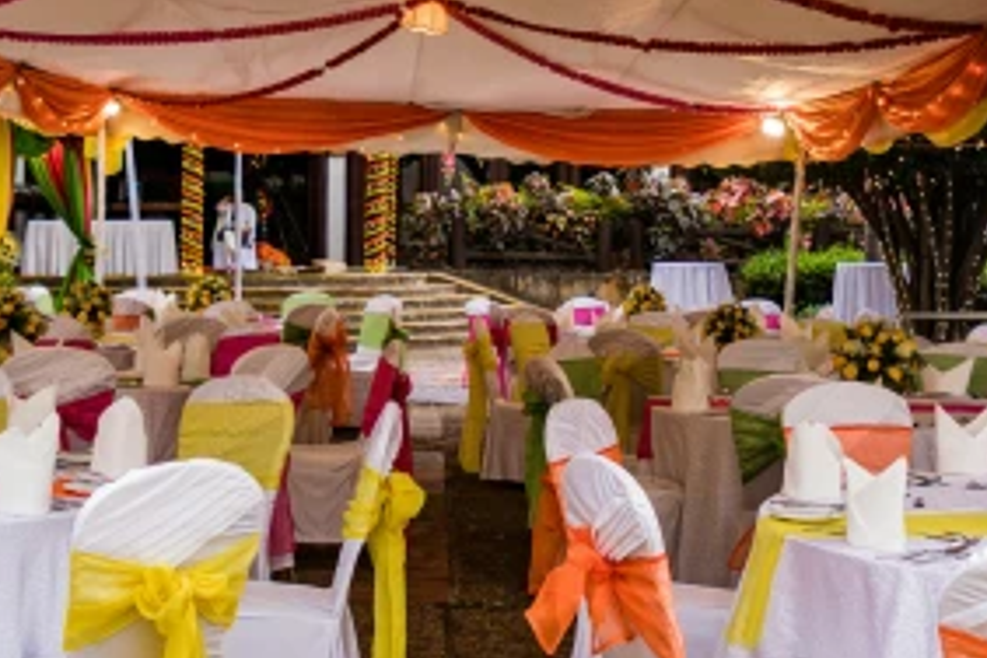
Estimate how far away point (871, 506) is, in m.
3.80
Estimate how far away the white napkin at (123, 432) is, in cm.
450.0
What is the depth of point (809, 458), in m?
4.26
